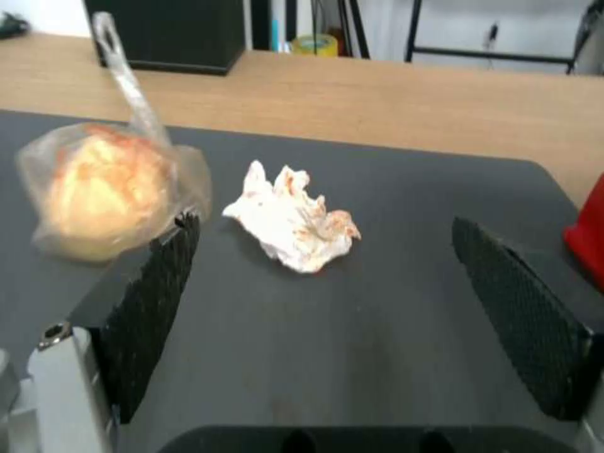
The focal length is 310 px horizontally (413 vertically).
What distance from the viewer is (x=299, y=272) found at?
198 millimetres

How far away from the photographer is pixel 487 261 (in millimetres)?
102

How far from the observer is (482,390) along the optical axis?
159 millimetres

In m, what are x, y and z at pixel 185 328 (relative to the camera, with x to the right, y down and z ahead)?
(-0.065, 0.042, 0.168)

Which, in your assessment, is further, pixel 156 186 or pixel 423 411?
pixel 156 186

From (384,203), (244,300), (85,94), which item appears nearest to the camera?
(244,300)

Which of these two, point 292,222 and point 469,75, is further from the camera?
point 469,75

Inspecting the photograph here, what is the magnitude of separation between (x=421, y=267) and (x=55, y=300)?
0.226 metres

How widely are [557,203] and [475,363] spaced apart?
17.9cm

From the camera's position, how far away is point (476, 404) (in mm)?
154

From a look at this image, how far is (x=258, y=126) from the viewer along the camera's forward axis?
1.141 ft

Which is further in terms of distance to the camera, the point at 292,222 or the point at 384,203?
the point at 384,203

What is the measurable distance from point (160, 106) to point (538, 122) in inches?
18.61

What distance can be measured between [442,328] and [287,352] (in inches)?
3.65

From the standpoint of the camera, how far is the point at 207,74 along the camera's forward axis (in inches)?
17.78

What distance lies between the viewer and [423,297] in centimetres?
19.4

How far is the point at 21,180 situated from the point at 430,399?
0.333m

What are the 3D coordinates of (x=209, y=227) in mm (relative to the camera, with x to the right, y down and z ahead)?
(-68, 1, 221)

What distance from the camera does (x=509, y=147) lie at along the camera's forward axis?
33.3cm

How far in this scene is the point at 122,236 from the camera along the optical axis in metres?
0.191

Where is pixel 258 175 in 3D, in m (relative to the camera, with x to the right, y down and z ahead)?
(-0.034, -0.029, 0.231)

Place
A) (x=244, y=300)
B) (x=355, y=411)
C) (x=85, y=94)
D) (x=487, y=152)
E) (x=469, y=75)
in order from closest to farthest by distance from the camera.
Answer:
(x=355, y=411)
(x=244, y=300)
(x=487, y=152)
(x=85, y=94)
(x=469, y=75)

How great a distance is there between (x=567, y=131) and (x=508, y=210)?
0.643ft
